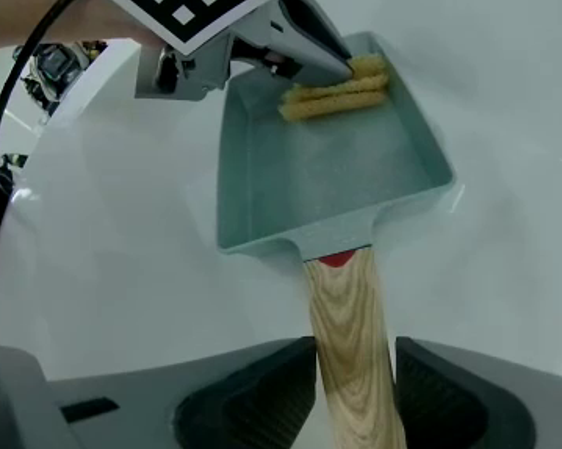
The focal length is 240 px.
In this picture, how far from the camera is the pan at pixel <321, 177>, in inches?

7.3in

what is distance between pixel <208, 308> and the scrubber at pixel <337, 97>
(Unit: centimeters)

20.8cm

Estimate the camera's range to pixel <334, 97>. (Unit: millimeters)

192mm

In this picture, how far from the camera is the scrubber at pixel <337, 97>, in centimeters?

19.1cm

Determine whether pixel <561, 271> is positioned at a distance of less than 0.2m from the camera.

Yes

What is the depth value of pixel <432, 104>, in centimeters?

16.6cm

